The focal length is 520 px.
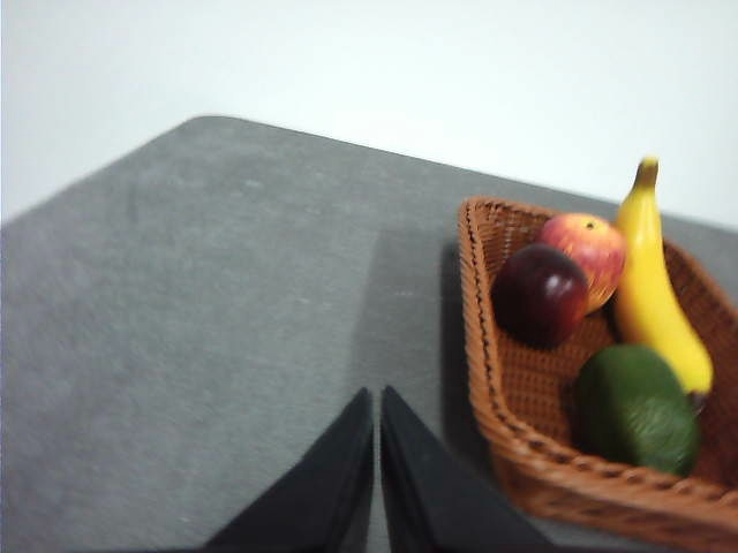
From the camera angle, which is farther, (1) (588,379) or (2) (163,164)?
(2) (163,164)

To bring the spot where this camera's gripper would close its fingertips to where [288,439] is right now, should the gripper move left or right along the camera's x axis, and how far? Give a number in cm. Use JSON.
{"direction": "left", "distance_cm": 4.6}

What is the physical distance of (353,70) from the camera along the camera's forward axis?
66.2cm

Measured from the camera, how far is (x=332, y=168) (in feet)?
2.033

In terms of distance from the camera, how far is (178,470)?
0.239 metres

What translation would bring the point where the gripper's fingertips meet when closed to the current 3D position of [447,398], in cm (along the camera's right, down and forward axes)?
(4.1, 4.3, 19.3)

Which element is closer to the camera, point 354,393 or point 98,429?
point 98,429

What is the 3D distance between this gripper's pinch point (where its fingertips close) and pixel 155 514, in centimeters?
15.1

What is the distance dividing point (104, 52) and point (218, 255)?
1.458 ft

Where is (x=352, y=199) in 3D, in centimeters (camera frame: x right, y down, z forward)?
(-2.7, -8.1, 54.7)

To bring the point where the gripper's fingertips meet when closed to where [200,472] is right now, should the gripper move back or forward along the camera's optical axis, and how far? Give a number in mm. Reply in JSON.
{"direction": "forward", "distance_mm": 117}

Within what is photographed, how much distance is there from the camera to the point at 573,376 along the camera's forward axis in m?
0.346

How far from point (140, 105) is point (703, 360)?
27.57 inches

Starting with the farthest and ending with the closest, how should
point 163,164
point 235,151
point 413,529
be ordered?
1. point 235,151
2. point 163,164
3. point 413,529

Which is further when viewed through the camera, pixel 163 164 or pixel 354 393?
pixel 163 164

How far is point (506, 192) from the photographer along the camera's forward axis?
66.7cm

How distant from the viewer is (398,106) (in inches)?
26.76

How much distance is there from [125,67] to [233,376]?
56.0cm

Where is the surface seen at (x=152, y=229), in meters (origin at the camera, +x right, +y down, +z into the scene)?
(-0.176, -0.037, 0.412)

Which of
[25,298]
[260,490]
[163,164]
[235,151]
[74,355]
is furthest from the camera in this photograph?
[235,151]

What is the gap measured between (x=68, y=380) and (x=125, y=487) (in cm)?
7.6

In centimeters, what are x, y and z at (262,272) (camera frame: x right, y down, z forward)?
(-8.6, -0.4, 39.2)

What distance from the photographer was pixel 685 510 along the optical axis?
8.16 inches

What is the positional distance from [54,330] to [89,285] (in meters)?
0.048

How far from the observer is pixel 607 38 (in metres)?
0.619

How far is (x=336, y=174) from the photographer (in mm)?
603

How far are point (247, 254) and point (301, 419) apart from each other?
17.3cm
